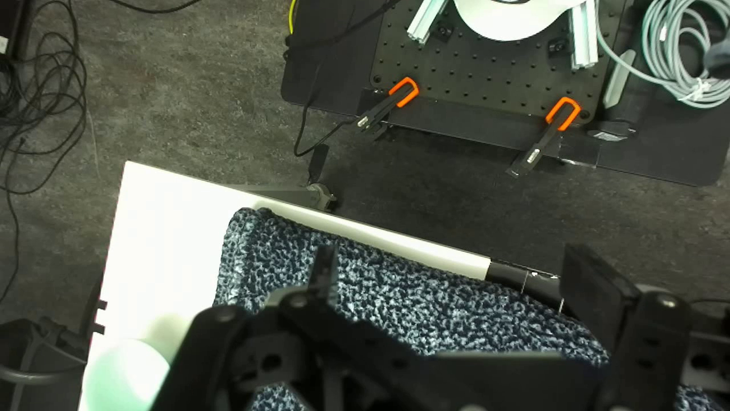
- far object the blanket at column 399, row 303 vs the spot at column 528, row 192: The spot at column 528, row 192
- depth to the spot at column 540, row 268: 135.3cm
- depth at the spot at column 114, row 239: 72.3cm
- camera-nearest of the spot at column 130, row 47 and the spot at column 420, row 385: The spot at column 420, row 385
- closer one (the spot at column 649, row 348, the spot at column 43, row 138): The spot at column 649, row 348
